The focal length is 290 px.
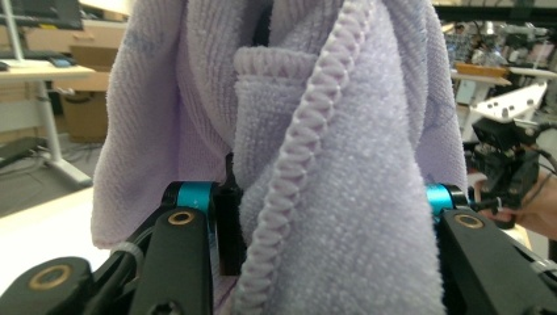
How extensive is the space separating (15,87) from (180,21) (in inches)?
77.25

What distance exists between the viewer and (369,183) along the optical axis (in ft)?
0.192

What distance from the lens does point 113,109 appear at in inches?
3.52

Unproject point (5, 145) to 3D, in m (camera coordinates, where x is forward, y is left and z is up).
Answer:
(1.811, 1.744, 0.080)

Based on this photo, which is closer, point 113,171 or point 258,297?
point 258,297

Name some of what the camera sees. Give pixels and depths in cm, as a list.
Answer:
- towel (342,163): 6.0 cm

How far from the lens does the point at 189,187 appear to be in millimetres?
88

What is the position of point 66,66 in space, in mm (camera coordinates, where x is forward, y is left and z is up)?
(1347, 1012, 435)

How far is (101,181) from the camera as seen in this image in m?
0.099

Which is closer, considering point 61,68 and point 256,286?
point 256,286

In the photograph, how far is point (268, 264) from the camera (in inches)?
2.42

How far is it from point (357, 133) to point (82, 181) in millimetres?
1799

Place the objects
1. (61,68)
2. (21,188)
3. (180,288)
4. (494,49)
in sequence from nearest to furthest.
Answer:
(180,288) < (61,68) < (21,188) < (494,49)

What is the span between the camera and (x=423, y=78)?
0.077m

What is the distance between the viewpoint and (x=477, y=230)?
0.071 metres

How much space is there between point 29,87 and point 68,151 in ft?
1.859

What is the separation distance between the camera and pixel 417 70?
7.6 centimetres

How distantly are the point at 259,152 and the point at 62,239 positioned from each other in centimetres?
35.1
